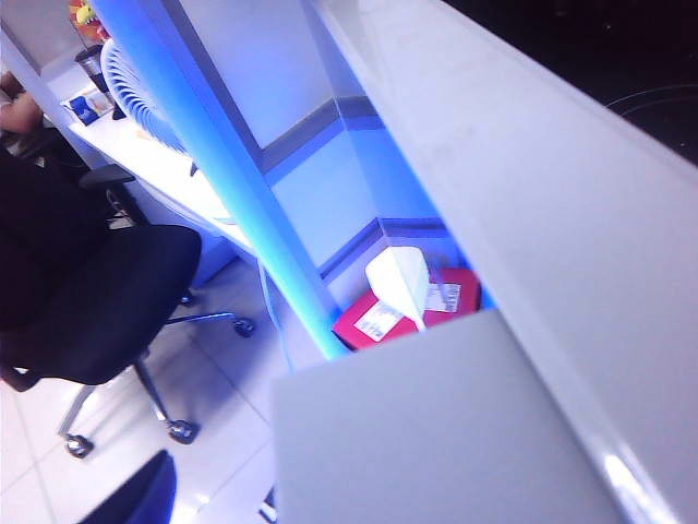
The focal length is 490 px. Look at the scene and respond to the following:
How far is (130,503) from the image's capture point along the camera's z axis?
0.279 feet

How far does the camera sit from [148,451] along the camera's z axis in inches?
50.33
